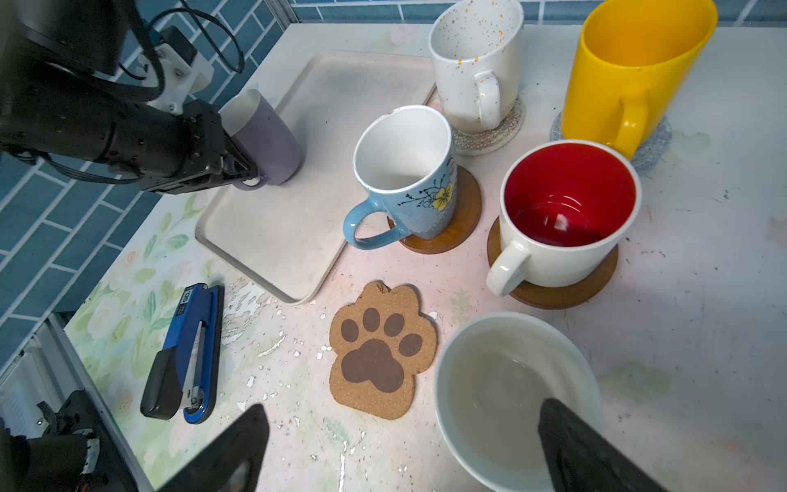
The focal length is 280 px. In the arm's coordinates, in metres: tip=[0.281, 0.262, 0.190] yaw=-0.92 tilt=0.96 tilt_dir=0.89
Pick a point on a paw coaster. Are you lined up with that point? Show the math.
Paw coaster: at (382, 349)
Spot straight below the gripper: (437, 409)
Gap right in the image ≈ -0.074 m
Gap up in the image ≈ 0.049 m
Image right, in the arm's axes = (cos(yaw), sin(yaw)) = (cos(-0.92), sin(-0.92)) = (0.606, -0.796)
Image up, in the arm's axes = (-sin(yaw), cos(yaw)) = (0.796, 0.606)
Move = gap right * image right + gap up * image up = -0.074 * (0.606, -0.796) + 0.049 * (0.796, 0.606) = (-0.006, 0.089) m
Goal = tip + move = (0.281, 0.262) + (-0.006, 0.089) = (0.275, 0.351) m
Length of the move = sqrt((-0.006)^2 + 0.089^2) = 0.089 m
Lined up (within 0.02 m)? 0.089 >= 0.02, so no
